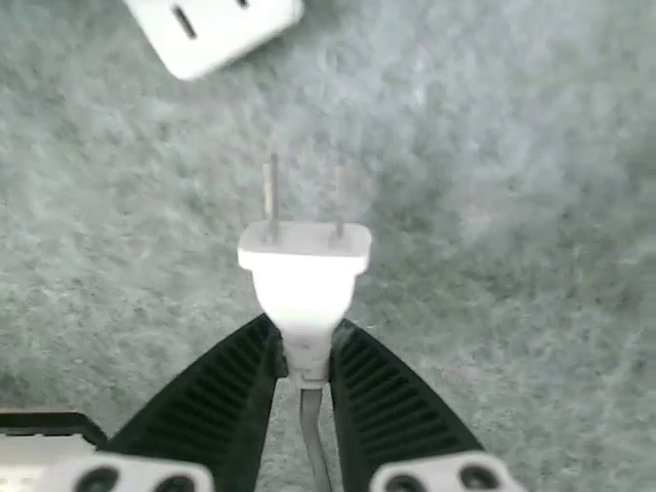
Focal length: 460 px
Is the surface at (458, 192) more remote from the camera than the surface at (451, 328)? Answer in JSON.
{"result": false}
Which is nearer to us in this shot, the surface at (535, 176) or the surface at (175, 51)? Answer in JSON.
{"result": "surface at (175, 51)"}
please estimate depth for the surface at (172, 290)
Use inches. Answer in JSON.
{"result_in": 5.8}
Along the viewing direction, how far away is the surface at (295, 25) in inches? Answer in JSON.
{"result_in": 4.3}
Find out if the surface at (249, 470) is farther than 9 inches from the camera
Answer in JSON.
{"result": false}
